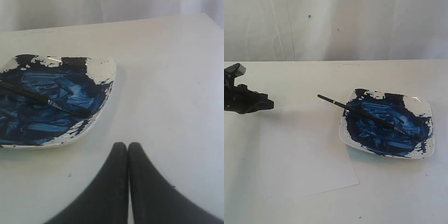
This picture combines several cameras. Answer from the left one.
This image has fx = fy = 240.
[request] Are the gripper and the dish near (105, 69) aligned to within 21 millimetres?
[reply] No.
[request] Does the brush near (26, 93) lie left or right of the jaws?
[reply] Left.
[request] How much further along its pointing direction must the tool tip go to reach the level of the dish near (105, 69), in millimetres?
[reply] 344 millimetres.
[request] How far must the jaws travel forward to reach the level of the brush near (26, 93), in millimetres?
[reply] 283 millimetres.
